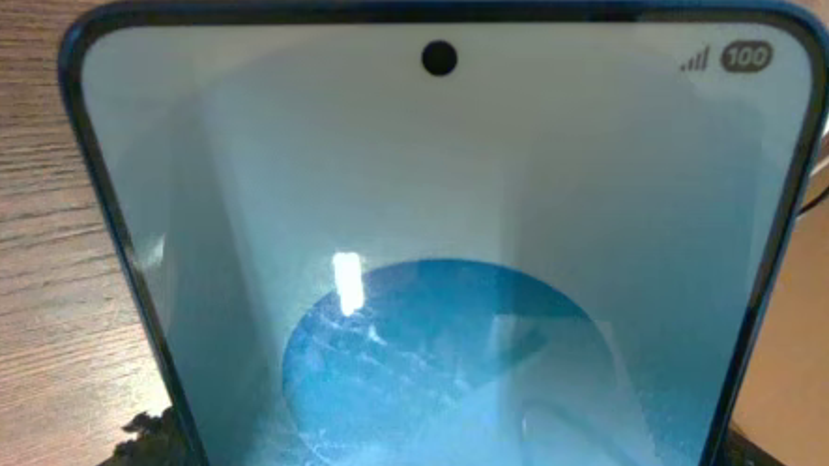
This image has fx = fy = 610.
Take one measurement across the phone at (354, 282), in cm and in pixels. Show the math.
Real size ≈ 7.4 cm
Edges: (130, 282), (771, 282)
Apparent size = 771 − 130 = 641 px
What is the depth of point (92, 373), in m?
0.17
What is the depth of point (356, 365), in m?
0.08
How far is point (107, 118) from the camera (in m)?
0.06
